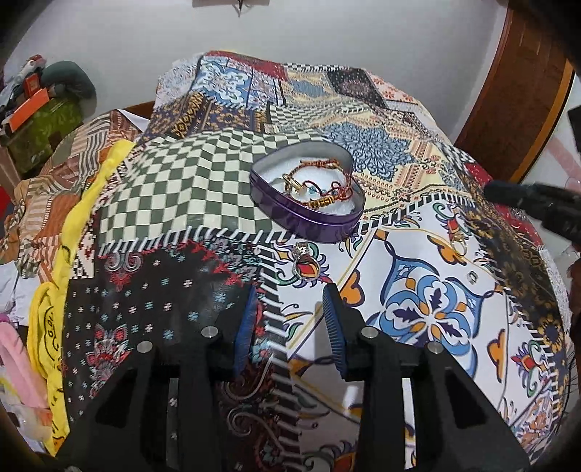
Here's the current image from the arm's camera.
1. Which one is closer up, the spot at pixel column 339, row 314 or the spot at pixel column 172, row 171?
the spot at pixel column 339, row 314
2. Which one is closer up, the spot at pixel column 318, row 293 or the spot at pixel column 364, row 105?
the spot at pixel column 318, row 293
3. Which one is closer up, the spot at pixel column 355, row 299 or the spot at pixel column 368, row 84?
the spot at pixel column 355, row 299
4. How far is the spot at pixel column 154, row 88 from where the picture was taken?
95.2 cm
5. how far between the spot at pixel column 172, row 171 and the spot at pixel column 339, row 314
20.2 cm
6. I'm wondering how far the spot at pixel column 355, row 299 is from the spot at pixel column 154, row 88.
151.1 cm
